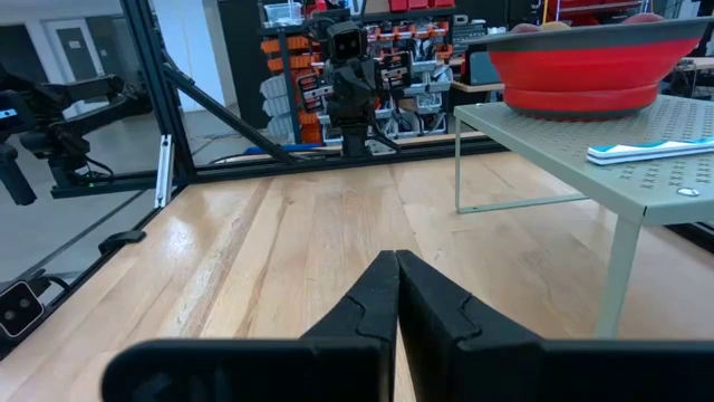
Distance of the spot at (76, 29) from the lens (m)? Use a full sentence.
Measured from the camera, the spot at (76, 29) is 4.30 metres away.
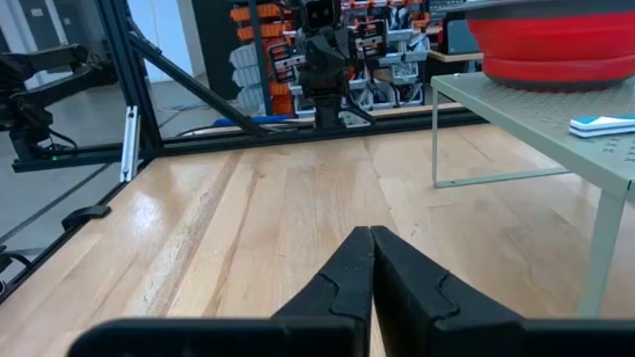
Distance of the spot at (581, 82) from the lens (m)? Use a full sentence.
Measured from the camera, the spot at (581, 82) is 0.32 metres away.
